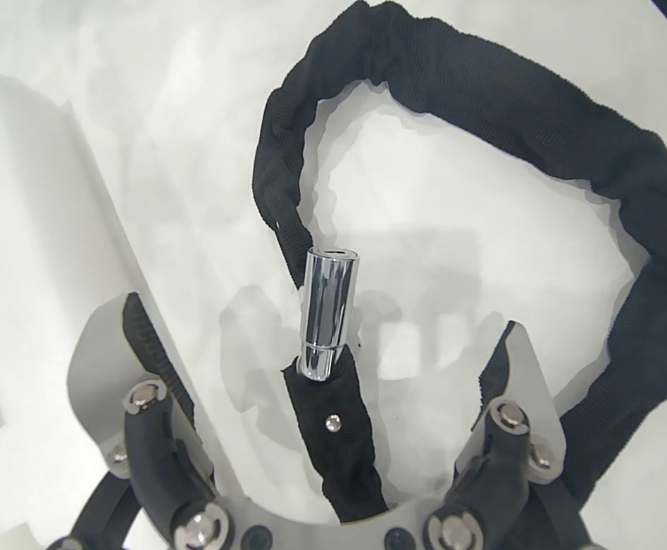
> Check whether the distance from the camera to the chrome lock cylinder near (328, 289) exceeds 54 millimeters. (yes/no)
yes
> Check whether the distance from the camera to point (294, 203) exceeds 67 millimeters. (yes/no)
yes
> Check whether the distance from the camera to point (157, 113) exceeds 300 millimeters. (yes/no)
no
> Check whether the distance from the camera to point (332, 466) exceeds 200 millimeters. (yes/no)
no
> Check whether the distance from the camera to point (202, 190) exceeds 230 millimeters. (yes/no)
no
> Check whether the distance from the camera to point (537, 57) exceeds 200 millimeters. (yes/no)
no
